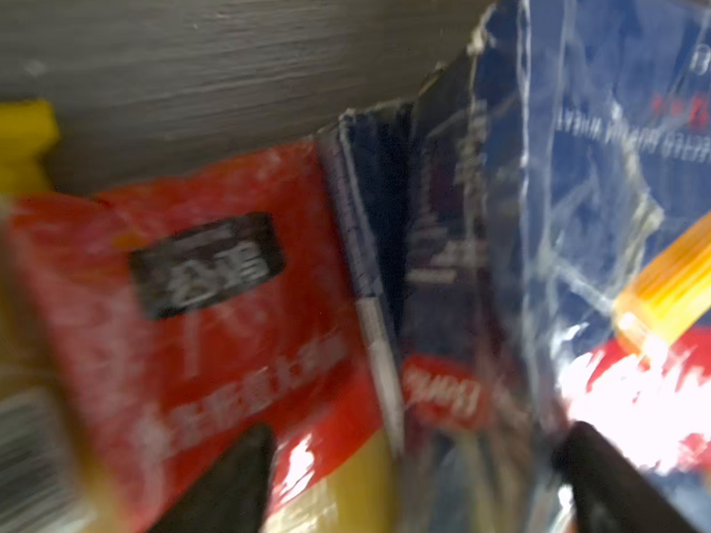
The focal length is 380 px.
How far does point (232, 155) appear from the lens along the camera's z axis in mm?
147

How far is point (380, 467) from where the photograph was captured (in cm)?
14.9

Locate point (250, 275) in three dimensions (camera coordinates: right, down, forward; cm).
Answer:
(-3.1, 0.2, 12.3)

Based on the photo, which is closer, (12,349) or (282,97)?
(12,349)

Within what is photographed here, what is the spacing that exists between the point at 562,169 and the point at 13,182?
144 millimetres

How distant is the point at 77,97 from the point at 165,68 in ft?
0.088

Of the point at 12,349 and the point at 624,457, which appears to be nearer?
the point at 624,457

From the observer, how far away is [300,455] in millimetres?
132

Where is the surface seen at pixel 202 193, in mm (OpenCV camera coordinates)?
(-44, -21, 120)

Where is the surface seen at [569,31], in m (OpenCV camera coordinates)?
(0.048, -0.049, 0.075)

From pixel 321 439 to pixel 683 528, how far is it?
0.327ft

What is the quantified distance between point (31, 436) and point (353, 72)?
147 mm

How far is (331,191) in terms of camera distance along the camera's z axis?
0.459 feet

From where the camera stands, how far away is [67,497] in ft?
0.402

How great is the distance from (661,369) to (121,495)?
14.7 centimetres

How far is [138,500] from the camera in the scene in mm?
122

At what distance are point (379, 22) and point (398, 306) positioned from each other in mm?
113

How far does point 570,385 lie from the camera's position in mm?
85

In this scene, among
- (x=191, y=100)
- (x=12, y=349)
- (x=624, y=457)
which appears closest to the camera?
(x=624, y=457)

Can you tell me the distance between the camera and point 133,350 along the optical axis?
11.5 centimetres

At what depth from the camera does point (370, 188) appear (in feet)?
0.424

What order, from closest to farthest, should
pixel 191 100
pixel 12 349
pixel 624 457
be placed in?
pixel 624 457 → pixel 12 349 → pixel 191 100
